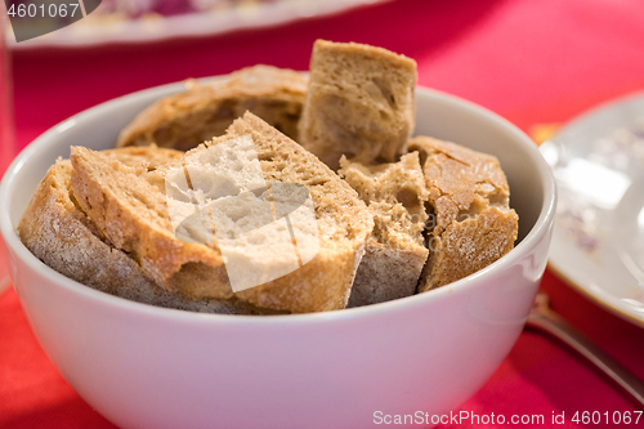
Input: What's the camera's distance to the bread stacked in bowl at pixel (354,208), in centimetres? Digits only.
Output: 25.9
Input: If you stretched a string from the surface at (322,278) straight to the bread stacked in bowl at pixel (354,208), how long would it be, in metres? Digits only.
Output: 0.031
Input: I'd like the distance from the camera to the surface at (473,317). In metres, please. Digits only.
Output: 0.241
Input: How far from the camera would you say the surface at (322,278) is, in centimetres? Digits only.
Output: 23.5
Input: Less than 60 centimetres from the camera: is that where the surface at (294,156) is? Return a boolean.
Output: True
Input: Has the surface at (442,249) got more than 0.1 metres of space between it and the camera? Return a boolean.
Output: True
